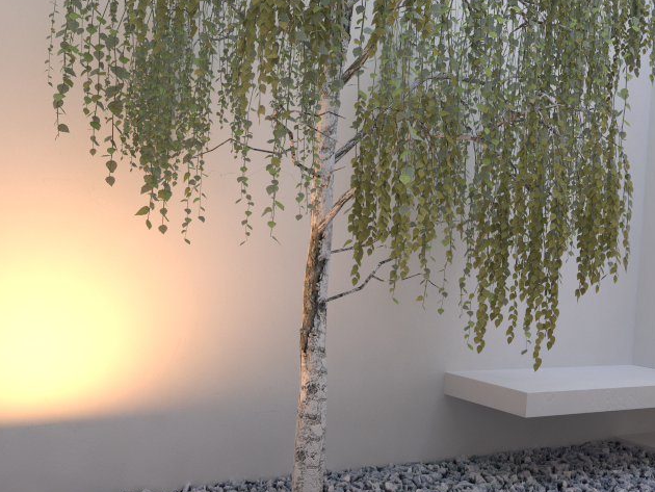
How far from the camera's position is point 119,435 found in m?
3.59

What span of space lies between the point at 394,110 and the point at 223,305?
1498 millimetres

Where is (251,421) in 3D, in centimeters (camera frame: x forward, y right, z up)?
(377, -28, -72)

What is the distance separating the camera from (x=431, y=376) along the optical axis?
407 cm

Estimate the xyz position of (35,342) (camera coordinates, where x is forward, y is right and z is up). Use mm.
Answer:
(3495, -974, -346)

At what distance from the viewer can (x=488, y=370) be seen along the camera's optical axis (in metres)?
4.16

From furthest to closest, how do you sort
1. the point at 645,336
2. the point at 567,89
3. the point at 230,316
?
the point at 645,336 > the point at 230,316 > the point at 567,89

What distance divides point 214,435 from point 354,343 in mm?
661

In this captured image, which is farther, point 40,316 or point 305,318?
point 40,316

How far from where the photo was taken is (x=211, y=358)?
3713 millimetres

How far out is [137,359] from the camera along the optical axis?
3.62 m

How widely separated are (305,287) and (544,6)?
1285 millimetres

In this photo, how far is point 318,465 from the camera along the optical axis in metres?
3.24

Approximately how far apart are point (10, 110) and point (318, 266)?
1.16 m

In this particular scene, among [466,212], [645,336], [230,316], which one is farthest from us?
[645,336]

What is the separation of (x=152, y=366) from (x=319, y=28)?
172 centimetres

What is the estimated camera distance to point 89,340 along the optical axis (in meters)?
3.56

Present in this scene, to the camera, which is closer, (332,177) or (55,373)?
(332,177)

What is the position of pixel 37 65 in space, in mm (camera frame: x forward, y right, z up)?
(3490, -966, 621)

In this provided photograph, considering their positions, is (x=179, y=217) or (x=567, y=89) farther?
(x=179, y=217)

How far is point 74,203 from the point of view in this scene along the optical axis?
11.6 feet

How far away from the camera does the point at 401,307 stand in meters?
4.01

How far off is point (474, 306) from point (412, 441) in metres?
0.69
